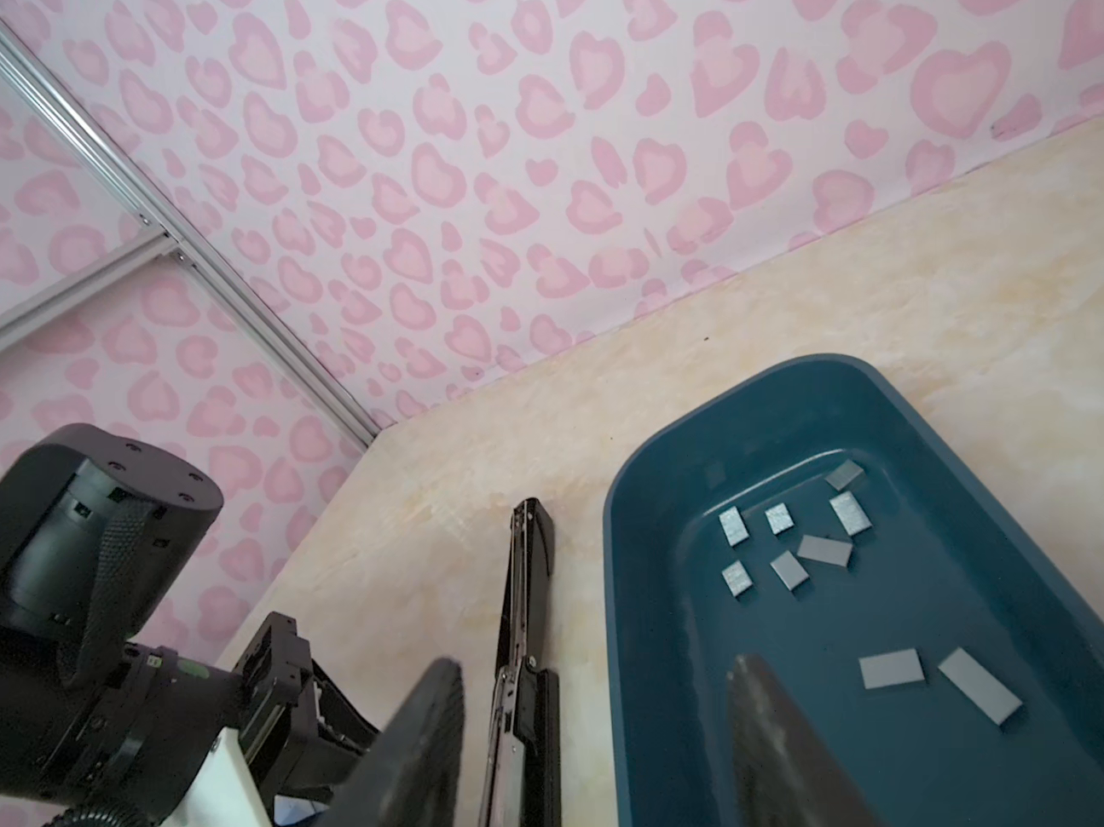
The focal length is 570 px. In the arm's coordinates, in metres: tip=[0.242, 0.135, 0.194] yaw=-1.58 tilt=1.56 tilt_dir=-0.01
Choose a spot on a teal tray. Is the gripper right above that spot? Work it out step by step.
Teal tray: pixel (1061, 600)
Spot straight below the gripper: below the image
Gap right in the image ≈ 0.089 m
Gap up in the image ≈ 0.058 m
Image right, in the arm's axes = (cos(yaw), sin(yaw)) = (cos(-1.58), sin(-1.58)) = (-0.009, -1.000)
Image up, in the arm's axes = (-sin(yaw), cos(yaw)) = (1.000, -0.009)
Move = gap right · image right + gap up · image up = 0.089 · (-0.009, -1.000) + 0.058 · (1.000, -0.009) = (0.057, -0.090) m
Goal = tip + move = (0.242, 0.135) + (0.057, -0.090) = (0.299, 0.045) m
Length of the move = √(0.057² + (-0.090)²) = 0.107 m
Lined up (within 0.02 m)? 0.107 ≥ 0.02, so no
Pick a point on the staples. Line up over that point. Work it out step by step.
Staples: pixel (827, 553)
Spot straight below the gripper: below the image
Gap right in the image ≈ 0.031 m
Gap up in the image ≈ 0.158 m
Image right, in the arm's axes = (cos(yaw), sin(yaw)) = (cos(-1.58), sin(-1.58)) = (-0.009, -1.000)
Image up, in the arm's axes = (-sin(yaw), cos(yaw)) = (1.000, -0.009)
Move = gap right · image right + gap up · image up = 0.031 · (-0.009, -1.000) + 0.158 · (1.000, -0.009) = (0.158, -0.032) m
Goal = tip + move = (0.242, 0.135) + (0.158, -0.032) = (0.400, 0.103) m
Length of the move = √(0.158² + (-0.032)²) = 0.161 m
Lined up to begin with (within 0.02 m)? 0.161 ≥ 0.02, so no
